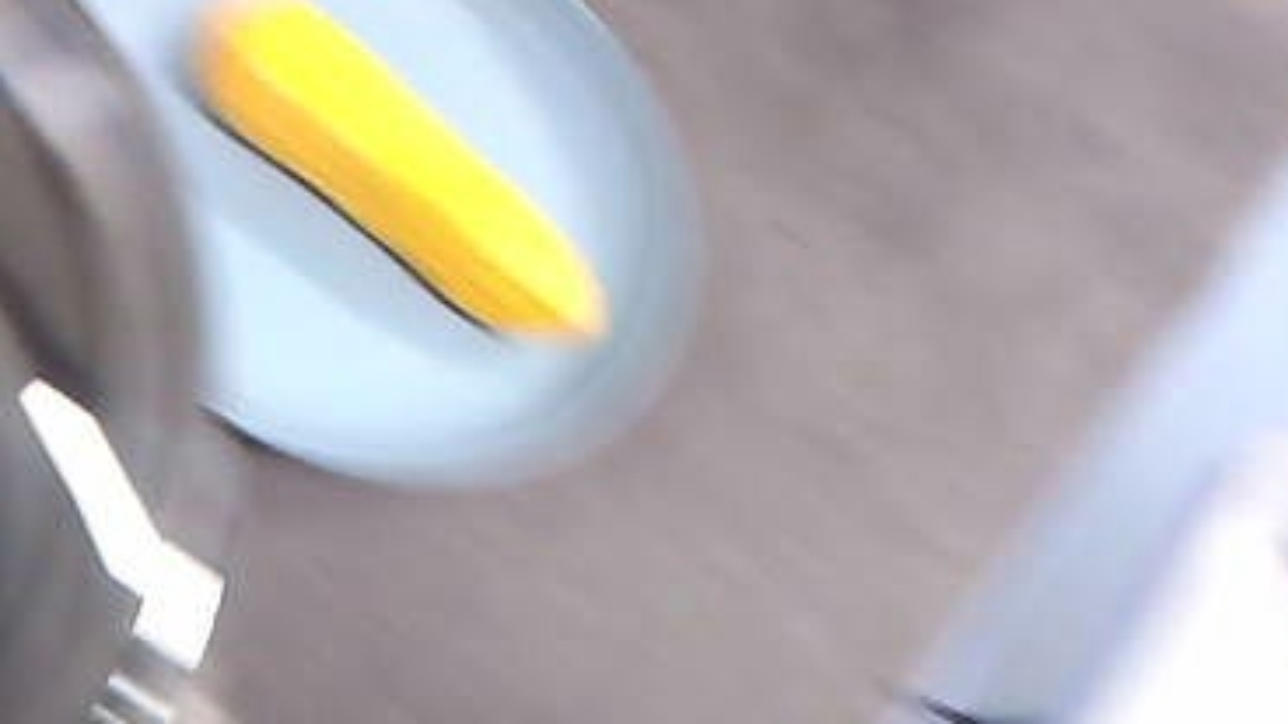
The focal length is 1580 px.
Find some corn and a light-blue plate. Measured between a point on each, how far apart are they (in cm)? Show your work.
Corn: at (285, 75), depth ≈ 45.4 cm
Light-blue plate: at (341, 362), depth ≈ 46.6 cm
Offset in the image plane ≈ 8.2 cm
Depth offset = 46.6 - 45.4 = 1.2 cm
Straight-line distance = √(offset in the image plane² + depth offset²) = √(8.2² + 1.2²) = 8.3 cm
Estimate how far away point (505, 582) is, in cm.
46.3
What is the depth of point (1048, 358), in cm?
55.3
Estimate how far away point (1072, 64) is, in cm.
60.5
